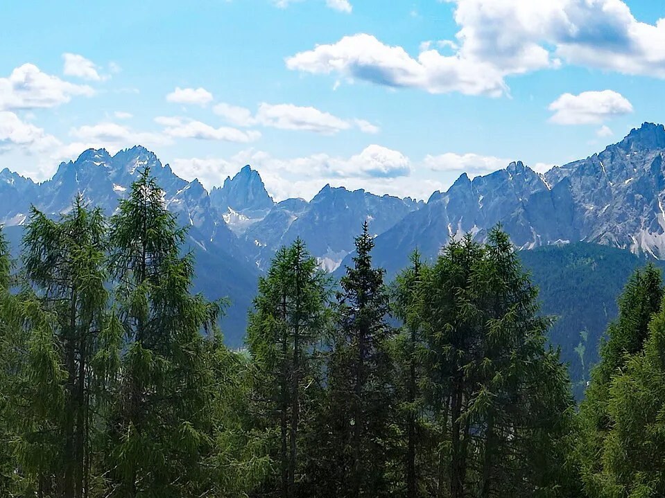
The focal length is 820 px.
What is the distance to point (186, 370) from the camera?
781 inches

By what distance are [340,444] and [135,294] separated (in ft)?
37.4

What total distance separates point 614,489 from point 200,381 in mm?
15208

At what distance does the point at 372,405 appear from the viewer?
27.5 meters

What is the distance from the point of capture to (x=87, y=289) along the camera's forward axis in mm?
18578

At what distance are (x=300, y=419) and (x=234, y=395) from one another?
20.1 feet

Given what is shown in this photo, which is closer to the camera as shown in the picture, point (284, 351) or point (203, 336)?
point (203, 336)

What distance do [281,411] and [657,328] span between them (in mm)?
12615

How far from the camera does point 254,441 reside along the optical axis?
76.1 ft

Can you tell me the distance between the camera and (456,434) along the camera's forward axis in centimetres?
2818

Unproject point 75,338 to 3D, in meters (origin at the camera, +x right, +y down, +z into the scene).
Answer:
(-6.20, 2.16, 19.42)

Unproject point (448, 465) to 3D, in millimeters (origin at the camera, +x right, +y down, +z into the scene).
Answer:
(3900, 7367, 28004)

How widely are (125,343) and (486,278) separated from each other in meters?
12.8

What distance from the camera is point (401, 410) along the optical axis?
28060mm

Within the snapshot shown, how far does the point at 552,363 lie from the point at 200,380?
13303 mm

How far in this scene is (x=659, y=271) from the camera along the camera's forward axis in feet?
128

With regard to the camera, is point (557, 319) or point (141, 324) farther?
point (557, 319)

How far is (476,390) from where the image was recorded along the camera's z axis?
92.0 feet

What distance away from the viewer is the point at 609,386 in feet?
115

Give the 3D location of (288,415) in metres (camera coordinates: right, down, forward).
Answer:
(-1.64, 6.08, 29.70)

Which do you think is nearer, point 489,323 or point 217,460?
point 217,460
